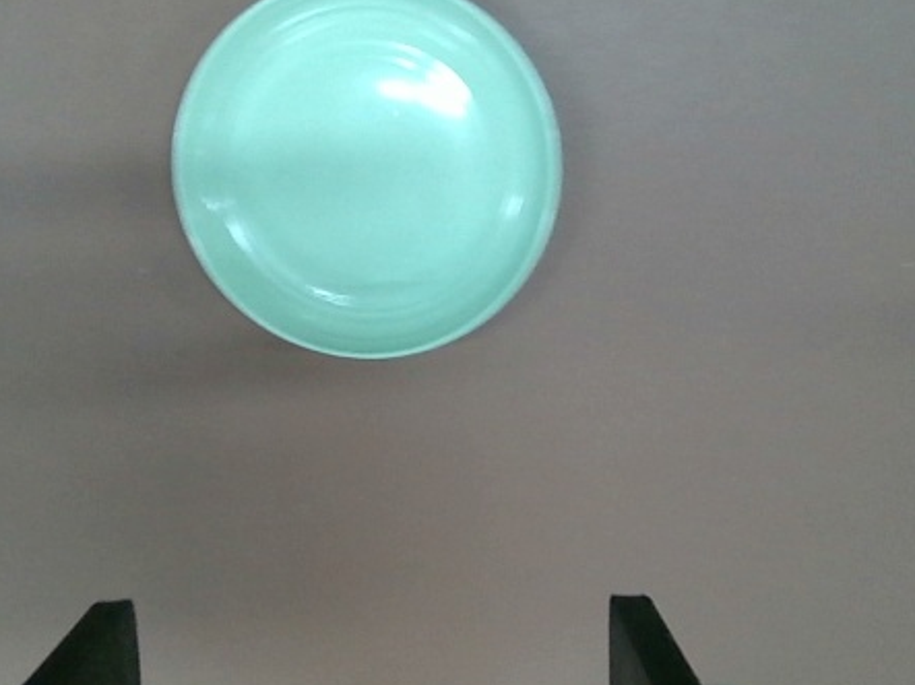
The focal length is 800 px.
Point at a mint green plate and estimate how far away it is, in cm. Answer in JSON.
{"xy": [368, 137], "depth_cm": 43.0}
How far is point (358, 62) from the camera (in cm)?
41.9
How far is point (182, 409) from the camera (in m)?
0.477
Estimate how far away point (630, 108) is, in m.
0.428
